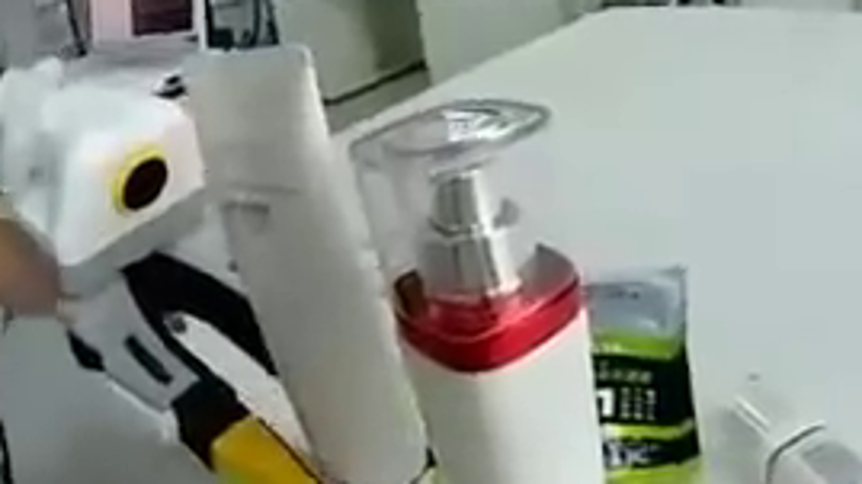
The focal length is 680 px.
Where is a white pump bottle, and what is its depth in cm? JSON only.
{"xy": [507, 399], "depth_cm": 14.8}
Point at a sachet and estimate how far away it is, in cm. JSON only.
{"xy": [632, 379], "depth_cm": 29.8}
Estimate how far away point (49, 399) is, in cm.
34.9
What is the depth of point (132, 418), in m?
0.327
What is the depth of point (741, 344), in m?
0.313
